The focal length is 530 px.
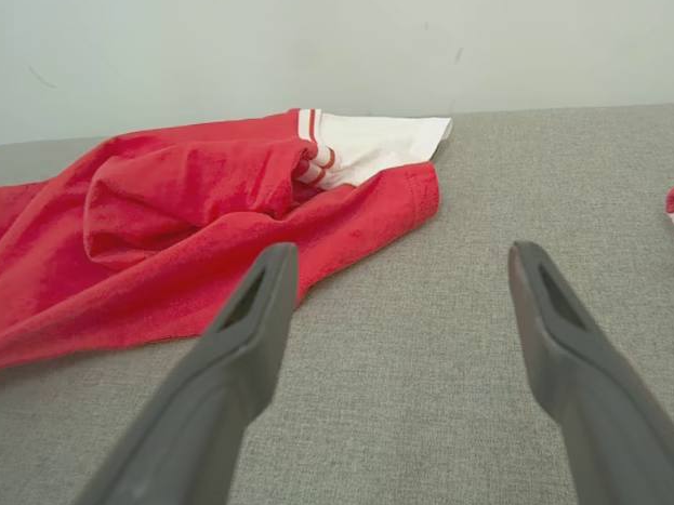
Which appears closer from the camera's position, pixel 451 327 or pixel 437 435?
pixel 437 435

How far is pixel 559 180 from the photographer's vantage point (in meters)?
0.326

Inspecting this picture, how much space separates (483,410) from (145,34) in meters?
0.619

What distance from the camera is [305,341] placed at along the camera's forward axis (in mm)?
274

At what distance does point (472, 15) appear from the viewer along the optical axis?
0.527 meters

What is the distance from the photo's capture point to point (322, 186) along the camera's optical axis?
33.1cm

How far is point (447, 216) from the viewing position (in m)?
0.319

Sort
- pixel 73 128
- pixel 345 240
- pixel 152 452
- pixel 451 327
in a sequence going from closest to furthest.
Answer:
pixel 152 452 → pixel 451 327 → pixel 345 240 → pixel 73 128

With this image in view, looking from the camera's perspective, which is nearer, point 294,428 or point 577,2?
point 294,428

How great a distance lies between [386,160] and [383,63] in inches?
11.34

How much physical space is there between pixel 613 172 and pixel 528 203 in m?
0.067

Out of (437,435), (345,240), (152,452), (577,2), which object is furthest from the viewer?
(577,2)

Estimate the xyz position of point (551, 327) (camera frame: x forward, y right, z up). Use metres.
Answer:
(0.083, 0.034, -0.012)

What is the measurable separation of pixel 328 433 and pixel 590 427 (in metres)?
0.180

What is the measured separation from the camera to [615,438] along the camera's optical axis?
0.216 feet

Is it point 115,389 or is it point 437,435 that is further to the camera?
point 115,389

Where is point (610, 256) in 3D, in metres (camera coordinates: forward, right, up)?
(0.265, 0.144, -0.003)

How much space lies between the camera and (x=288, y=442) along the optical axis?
0.788ft

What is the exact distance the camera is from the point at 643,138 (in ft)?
1.145

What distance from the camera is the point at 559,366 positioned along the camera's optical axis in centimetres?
7.9

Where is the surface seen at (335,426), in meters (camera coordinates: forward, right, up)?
(0.239, 0.000, -0.074)

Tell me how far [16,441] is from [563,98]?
55.1 cm

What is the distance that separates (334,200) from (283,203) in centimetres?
2.8
